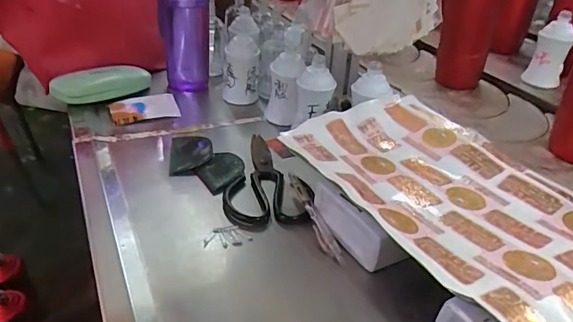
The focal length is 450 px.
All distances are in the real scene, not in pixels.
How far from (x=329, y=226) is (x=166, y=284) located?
177 millimetres

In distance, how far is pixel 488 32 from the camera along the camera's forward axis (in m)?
0.735

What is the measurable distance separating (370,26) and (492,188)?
0.243m

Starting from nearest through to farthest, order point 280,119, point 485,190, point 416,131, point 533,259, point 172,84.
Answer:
point 533,259
point 485,190
point 416,131
point 280,119
point 172,84

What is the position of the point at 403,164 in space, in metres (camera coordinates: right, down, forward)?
(0.139, 0.004, 0.537)

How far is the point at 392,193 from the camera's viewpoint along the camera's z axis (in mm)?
477

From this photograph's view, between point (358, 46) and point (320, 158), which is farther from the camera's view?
point (358, 46)

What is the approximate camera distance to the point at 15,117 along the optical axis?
5.154 ft

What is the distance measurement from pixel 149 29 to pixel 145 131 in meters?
0.222

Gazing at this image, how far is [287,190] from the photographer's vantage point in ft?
1.835

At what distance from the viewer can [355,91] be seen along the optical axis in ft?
2.050

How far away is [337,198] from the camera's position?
0.473 m

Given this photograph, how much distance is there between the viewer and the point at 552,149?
2.032 feet

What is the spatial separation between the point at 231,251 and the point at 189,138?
8.40 inches

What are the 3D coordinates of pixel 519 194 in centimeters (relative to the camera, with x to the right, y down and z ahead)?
(24.7, 3.6, 48.3)

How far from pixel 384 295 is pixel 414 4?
36.0 cm

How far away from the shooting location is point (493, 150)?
0.543m

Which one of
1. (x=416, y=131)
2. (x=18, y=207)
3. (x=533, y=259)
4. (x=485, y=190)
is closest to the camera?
(x=533, y=259)

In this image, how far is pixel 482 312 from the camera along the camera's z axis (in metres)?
0.349

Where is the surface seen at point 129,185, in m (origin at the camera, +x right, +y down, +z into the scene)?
(-0.184, 0.029, 0.534)

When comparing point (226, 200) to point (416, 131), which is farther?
point (416, 131)

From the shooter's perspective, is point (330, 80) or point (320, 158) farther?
point (330, 80)

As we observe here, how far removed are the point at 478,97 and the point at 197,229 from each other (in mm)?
543
